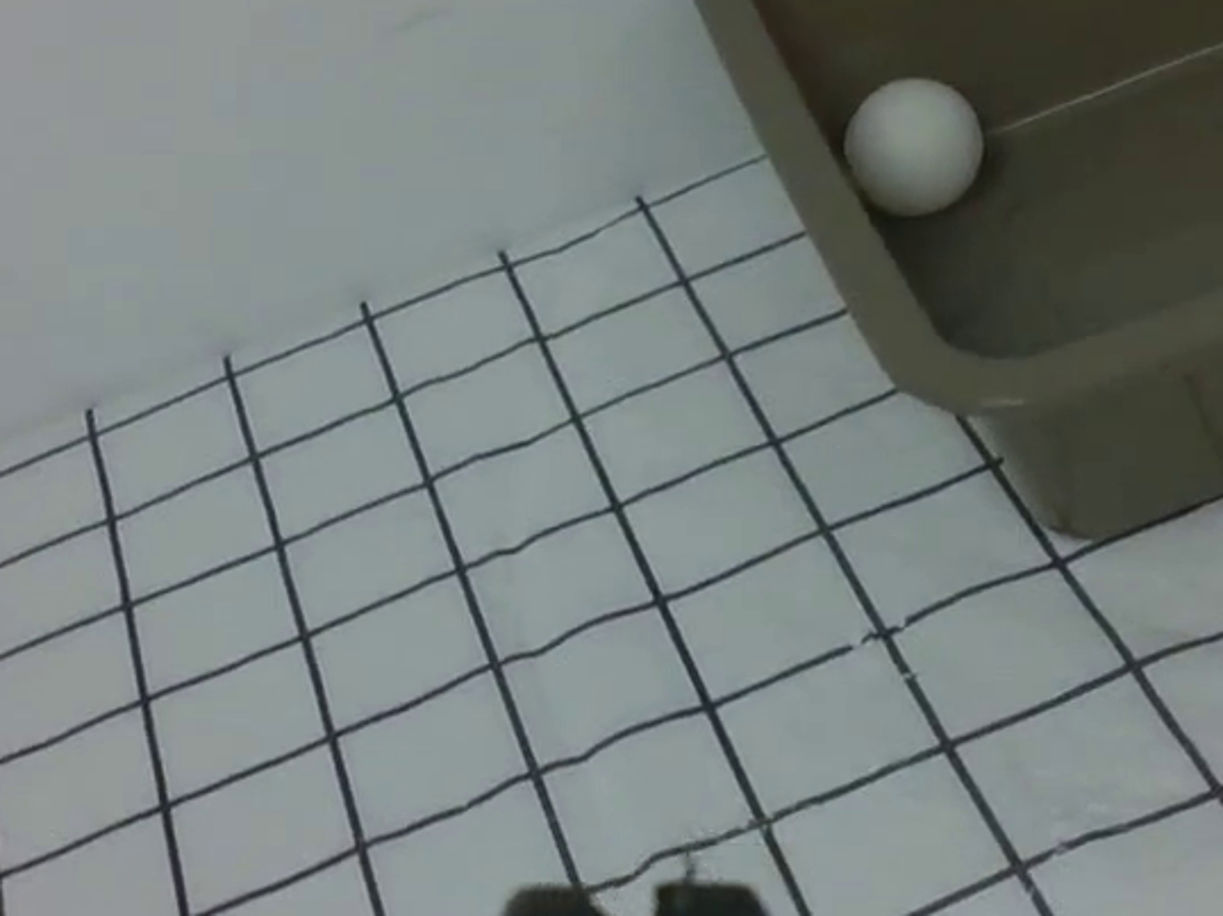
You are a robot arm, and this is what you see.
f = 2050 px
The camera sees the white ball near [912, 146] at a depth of 0.586 metres.
